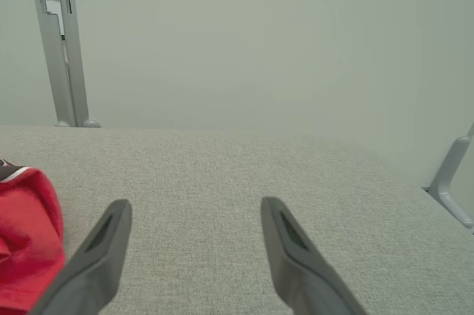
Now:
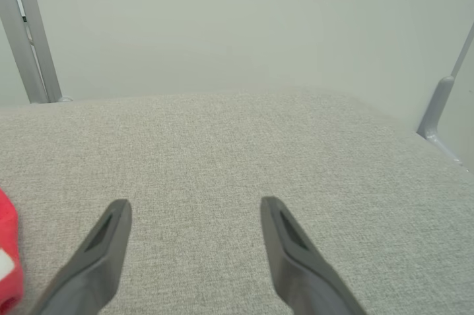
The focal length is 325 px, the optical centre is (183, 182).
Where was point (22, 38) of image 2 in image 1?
[59, 59]
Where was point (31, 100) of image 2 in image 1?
[62, 122]
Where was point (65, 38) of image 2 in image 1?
[98, 66]
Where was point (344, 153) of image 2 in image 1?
[357, 210]
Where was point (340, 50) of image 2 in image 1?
[359, 102]
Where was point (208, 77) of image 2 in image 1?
[229, 115]
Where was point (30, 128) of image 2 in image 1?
[62, 152]
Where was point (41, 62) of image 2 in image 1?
[74, 85]
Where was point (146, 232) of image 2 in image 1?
[164, 268]
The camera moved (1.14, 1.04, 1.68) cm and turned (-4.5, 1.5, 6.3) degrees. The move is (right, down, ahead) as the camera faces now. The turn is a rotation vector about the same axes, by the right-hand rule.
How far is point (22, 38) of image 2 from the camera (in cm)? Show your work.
Match in image 1: (59, 59)
Lens distortion: small
Corrected for the turn = (59, 59) rotated by (4.5, -1.5, -6.3) degrees = (30, 43)
Disparity in x = 30 − 22 = 8 px, too small to triangulate
Depth ≈ 64.7 cm
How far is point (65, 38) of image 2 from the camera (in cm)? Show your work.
Match in image 1: (98, 66)
Lens distortion: small
Corrected for the turn = (98, 66) rotated by (4.5, -1.5, -6.3) degrees = (72, 46)
Disparity in y = 46 − 38 = 8 px, too small to triangulate
Depth ≈ 66.2 cm
